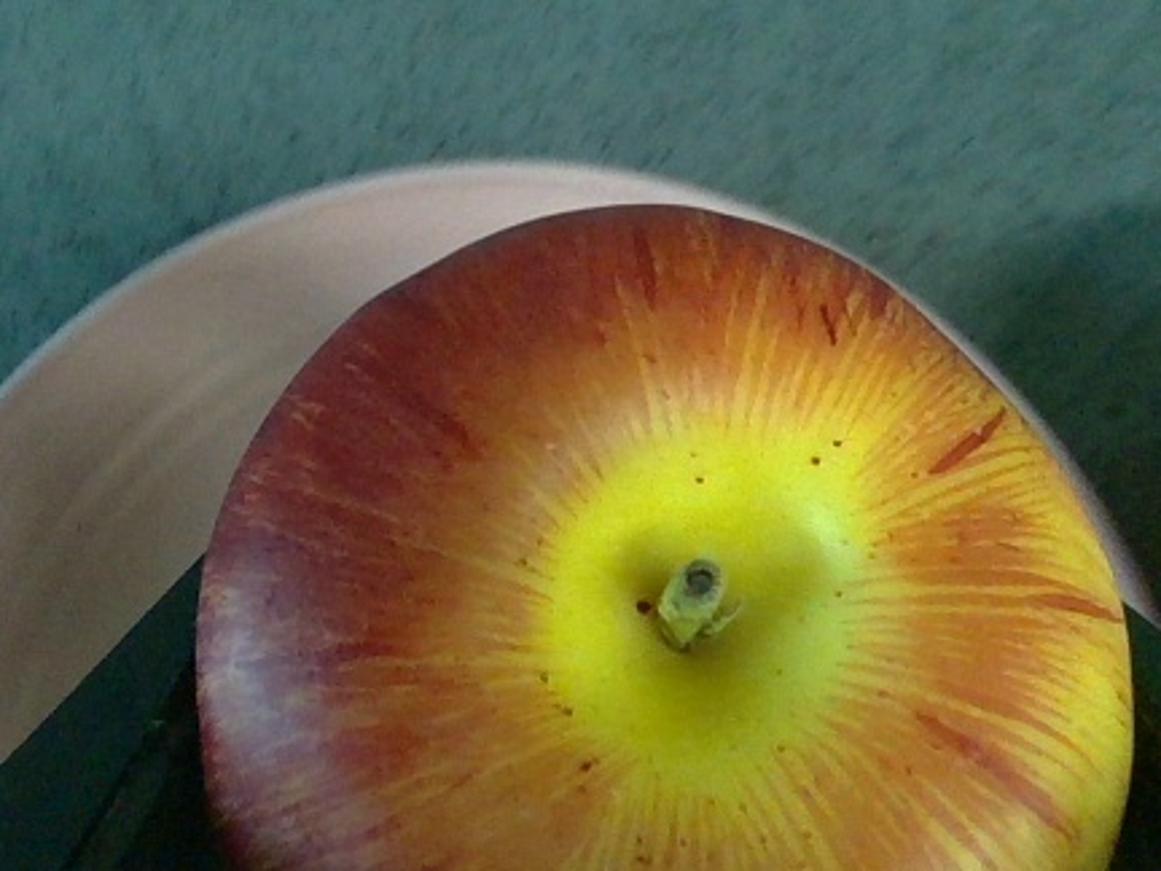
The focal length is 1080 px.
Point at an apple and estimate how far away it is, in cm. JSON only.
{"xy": [654, 598], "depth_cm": 7.1}
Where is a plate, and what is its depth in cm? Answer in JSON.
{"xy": [68, 504], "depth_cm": 18.0}
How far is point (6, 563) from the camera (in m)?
0.172
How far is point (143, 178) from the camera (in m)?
0.235
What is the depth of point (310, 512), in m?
0.071
